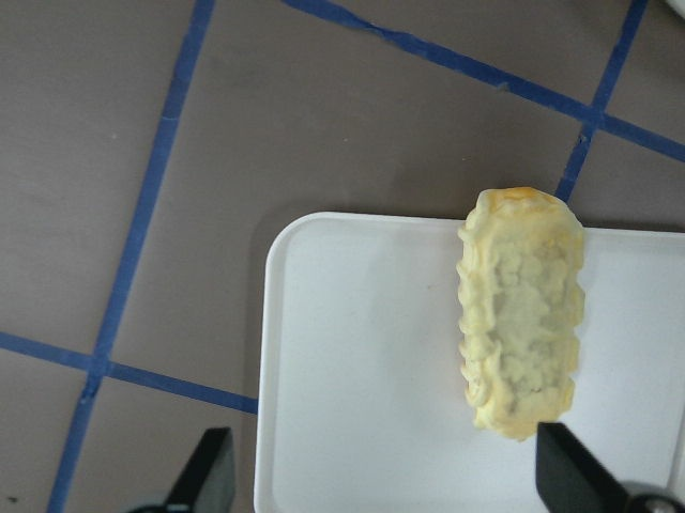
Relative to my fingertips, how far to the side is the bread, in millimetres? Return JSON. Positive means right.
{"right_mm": 85}
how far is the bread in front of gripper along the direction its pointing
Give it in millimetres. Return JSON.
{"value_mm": 115}
